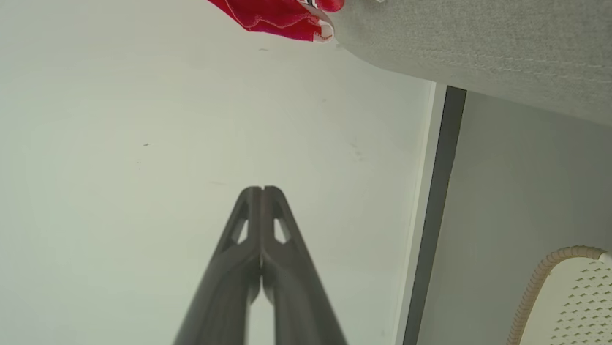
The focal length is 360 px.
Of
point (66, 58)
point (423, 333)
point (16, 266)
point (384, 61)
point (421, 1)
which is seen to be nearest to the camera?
point (421, 1)

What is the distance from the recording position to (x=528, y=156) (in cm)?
58.0

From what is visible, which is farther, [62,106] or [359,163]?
[359,163]

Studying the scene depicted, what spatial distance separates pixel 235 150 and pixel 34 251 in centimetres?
44.7

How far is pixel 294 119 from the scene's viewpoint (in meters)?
0.648

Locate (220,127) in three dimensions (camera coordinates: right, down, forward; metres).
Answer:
(-0.153, -0.080, 0.627)

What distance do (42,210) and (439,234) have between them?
2.664ft

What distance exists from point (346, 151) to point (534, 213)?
319 millimetres

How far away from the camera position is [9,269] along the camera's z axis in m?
0.641

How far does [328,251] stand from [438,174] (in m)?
0.277

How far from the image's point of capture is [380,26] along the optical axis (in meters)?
0.306

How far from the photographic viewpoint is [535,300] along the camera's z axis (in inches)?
16.28

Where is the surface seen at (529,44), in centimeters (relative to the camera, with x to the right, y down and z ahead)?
(10.6, -6.1, 17.7)

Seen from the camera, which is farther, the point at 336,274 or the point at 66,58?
the point at 336,274

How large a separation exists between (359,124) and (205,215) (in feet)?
1.134

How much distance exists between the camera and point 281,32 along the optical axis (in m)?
0.322

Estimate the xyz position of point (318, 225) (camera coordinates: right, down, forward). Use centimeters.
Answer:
(2.5, 11.1, 74.7)

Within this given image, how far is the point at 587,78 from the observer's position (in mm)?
163

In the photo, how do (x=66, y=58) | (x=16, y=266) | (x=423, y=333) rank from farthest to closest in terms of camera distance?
(x=423, y=333) → (x=16, y=266) → (x=66, y=58)

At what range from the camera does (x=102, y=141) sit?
1.942ft

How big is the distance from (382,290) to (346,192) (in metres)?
0.289

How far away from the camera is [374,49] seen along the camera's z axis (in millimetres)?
349

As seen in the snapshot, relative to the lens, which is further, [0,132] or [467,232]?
[467,232]
